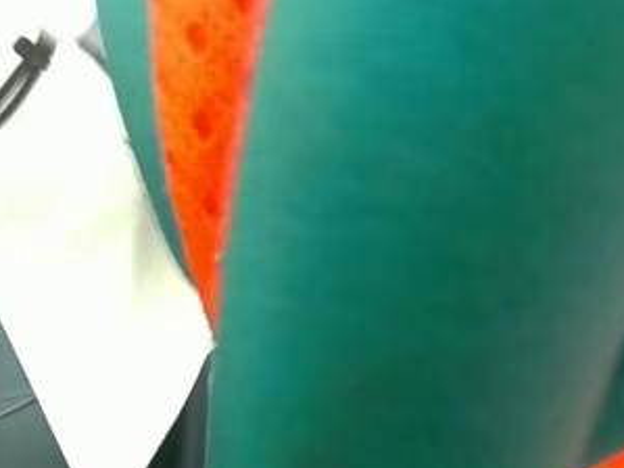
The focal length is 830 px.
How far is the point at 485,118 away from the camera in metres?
0.054

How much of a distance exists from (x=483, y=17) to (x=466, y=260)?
0.050 ft

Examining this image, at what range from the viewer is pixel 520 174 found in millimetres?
55

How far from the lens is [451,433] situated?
5.6 centimetres

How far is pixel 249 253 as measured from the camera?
0.058 meters

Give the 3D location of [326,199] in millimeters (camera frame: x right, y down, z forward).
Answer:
(1, -2, 55)

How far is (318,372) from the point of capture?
56 millimetres

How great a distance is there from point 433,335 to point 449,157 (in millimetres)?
12

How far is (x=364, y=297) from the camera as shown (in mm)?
55

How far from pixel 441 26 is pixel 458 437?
27 mm

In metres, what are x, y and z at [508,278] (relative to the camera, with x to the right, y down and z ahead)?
(0.013, 0.003, 0.055)

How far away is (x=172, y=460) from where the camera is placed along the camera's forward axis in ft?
0.233

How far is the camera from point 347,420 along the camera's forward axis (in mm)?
55

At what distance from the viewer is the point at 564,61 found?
2.14 inches

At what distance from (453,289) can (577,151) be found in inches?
0.47

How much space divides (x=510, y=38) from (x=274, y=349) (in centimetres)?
2.5

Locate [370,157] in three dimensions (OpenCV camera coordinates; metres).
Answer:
(0.004, -0.005, 0.055)
